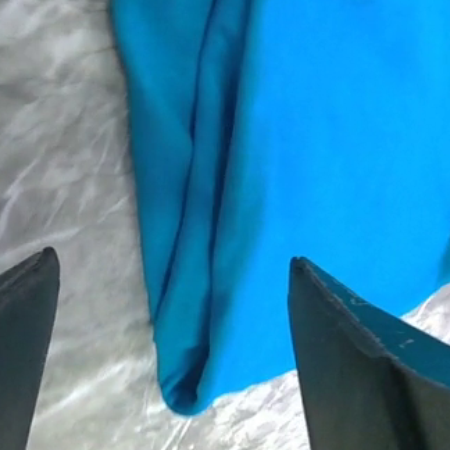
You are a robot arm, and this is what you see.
the blue cloth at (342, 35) left/right from fingers (centimetres; count right as positive) ... 5.6
